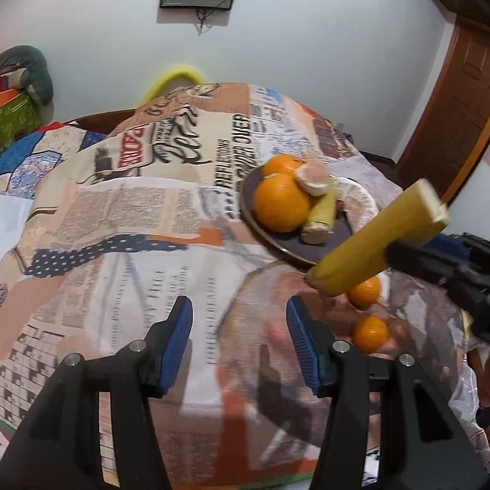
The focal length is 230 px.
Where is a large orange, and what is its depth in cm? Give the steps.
Position in the image: (280, 202)
Endpoints: (262, 179), (298, 229)
Size in pixels = sqrt((298 - 262)^2 + (229 - 179)^2) = 62 px
Real size: about 6.6 cm
Distance = focal length * real size / size in pixels = 230 * 6.6 / 62 = 24.5 cm
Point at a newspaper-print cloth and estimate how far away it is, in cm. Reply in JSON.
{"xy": [120, 226], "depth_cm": 21.8}
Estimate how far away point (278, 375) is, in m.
0.154
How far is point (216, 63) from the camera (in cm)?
110.5
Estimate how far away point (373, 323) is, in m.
0.175
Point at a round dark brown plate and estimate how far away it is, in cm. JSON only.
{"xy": [270, 241], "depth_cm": 23.3}
